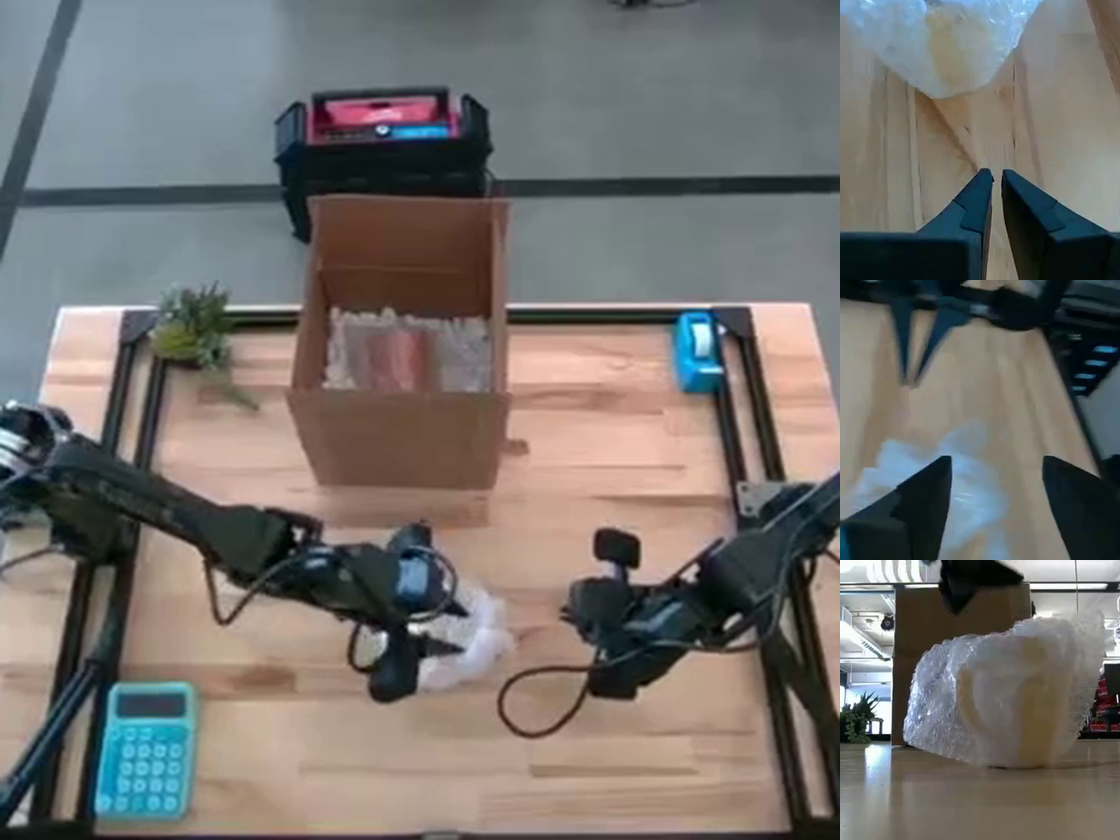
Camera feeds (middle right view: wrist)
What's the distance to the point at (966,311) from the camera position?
8.6 in.
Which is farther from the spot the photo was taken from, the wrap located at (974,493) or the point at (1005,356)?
The point at (1005,356).
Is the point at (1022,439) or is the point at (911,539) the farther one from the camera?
The point at (1022,439).
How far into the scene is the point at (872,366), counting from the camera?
14.6 in.
